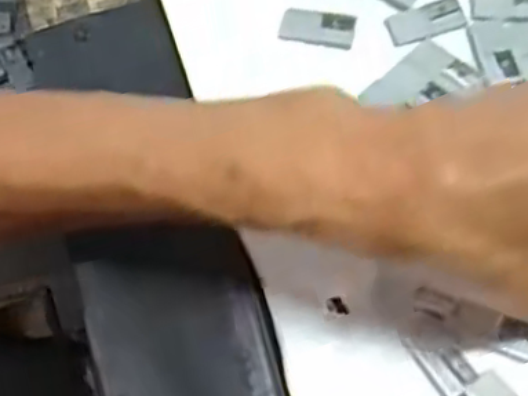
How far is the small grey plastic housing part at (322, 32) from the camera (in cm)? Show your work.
Edges: (281, 21), (355, 33)
Real size ≈ 2.8 cm
Apparent size = sqrt((355 - 281)^2 + (33 - 21)^2) = 75 px
Focal length ≈ 830 px
Distance from the camera = focal length * real size / apparent size = 830 * 2.8 / 75 = 31.0 cm
